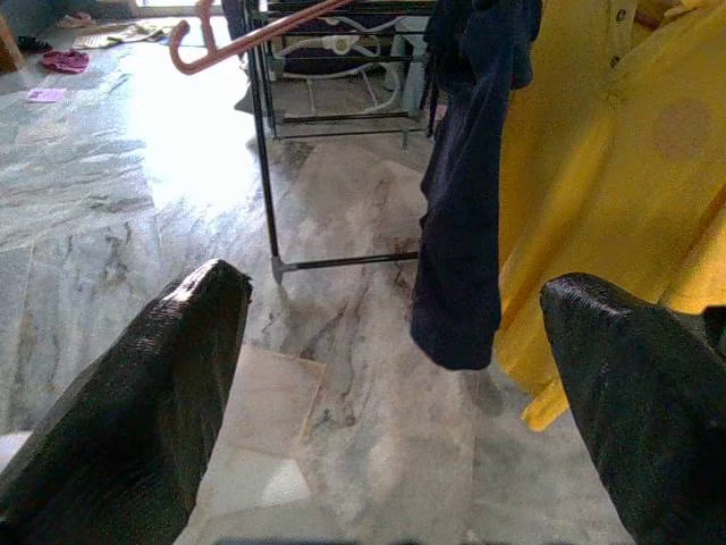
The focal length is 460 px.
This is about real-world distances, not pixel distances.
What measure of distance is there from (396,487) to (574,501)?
1.007 ft

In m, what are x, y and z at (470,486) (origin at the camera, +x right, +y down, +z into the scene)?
(0.184, 0.376, 0.787)

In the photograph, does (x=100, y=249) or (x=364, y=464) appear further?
(x=100, y=249)

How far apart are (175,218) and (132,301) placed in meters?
0.310

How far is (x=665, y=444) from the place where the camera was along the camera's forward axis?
0.063 metres

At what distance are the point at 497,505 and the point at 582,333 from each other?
80.6 centimetres

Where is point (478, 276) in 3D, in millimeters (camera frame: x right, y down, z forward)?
(109, 9, 438)

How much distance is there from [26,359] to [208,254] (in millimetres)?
435

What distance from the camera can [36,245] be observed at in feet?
3.851

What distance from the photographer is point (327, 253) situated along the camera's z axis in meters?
1.192

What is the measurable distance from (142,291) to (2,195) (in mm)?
632

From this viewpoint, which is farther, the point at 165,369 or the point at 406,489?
the point at 406,489

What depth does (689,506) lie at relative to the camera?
0.207 feet

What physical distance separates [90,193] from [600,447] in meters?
1.540

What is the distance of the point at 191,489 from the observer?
0.237 ft

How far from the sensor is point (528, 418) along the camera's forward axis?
75.9 cm

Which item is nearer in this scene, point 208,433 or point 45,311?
point 208,433

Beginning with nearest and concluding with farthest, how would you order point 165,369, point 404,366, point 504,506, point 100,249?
point 165,369 < point 504,506 < point 404,366 < point 100,249

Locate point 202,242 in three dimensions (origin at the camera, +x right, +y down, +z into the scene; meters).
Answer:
(-0.423, -0.065, 1.208)

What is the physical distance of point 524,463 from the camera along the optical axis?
82.2cm

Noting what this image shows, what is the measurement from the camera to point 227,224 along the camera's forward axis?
1262mm

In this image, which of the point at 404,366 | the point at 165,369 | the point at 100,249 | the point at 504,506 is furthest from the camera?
the point at 100,249

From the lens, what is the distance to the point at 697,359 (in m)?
0.064
